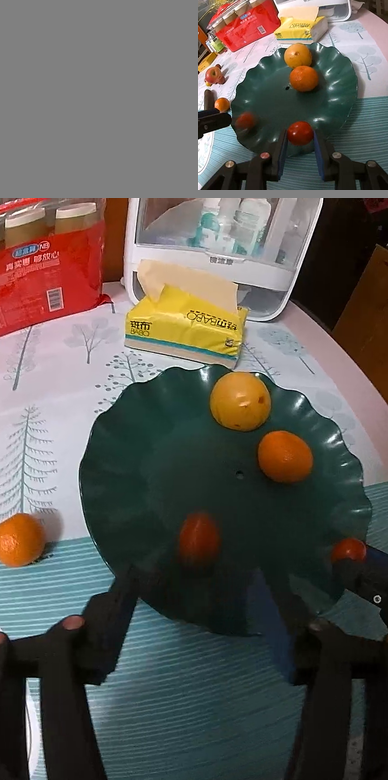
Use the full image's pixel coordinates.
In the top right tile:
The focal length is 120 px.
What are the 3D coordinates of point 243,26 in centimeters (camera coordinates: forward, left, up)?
(40.4, 21.0, 29.0)

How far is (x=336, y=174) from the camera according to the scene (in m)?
0.059

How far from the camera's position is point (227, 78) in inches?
14.84

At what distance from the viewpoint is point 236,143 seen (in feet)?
0.658

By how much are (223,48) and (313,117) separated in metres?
0.756

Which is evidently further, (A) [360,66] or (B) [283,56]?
(B) [283,56]

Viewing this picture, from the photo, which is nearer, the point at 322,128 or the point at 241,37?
the point at 322,128

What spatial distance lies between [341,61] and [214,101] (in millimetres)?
375

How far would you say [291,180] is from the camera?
0.130 m

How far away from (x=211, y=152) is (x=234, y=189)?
9.67 inches

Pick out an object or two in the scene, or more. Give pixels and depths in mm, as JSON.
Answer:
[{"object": "blurred tomato", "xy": [245, 121], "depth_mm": 182}]

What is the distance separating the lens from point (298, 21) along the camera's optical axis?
0.278 meters

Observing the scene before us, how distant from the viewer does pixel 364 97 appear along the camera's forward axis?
16.0cm

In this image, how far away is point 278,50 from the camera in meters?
0.277

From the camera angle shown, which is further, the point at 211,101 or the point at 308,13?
the point at 211,101

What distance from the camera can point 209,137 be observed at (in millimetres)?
244

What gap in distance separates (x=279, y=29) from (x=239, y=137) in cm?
30.4

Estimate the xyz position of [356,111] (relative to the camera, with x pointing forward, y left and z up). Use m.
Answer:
(0.153, -0.093, -0.023)
